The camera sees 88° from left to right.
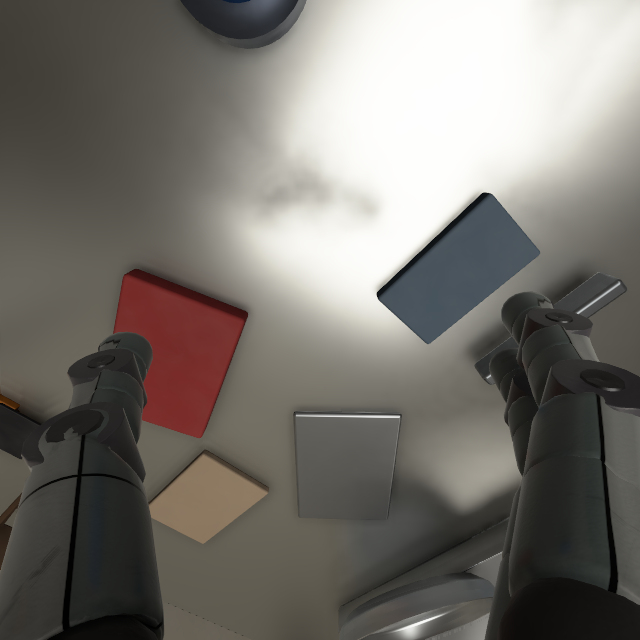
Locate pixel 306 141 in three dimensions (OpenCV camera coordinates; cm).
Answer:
(-1.0, -13.7, 25.4)

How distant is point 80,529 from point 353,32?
29.2 cm

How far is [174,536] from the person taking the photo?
18.74 inches

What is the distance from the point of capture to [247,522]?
458mm

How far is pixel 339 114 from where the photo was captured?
9.66 inches

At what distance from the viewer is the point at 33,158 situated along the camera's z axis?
0.264 metres

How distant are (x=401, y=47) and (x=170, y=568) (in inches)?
27.59

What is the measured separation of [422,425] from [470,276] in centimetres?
18.2

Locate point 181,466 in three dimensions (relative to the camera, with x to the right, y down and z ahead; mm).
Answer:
(-173, 183, 413)

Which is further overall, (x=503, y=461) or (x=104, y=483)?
(x=503, y=461)

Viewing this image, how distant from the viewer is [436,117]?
0.802 feet

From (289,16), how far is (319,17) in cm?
2.6

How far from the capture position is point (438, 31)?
223 mm

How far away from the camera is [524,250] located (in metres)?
0.269

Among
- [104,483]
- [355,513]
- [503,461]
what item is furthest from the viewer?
[355,513]

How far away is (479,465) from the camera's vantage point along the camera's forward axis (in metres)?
0.399

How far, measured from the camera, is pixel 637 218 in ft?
0.891

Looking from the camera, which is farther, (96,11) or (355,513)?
(355,513)

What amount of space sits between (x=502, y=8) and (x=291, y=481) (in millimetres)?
483

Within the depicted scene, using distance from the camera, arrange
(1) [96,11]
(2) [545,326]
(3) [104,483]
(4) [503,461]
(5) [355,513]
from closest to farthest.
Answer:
(3) [104,483] < (2) [545,326] < (1) [96,11] < (4) [503,461] < (5) [355,513]

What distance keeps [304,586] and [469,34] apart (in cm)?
69.7

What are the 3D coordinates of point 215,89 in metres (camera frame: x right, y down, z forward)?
(-0.076, -0.168, 0.241)

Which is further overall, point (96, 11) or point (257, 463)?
point (257, 463)
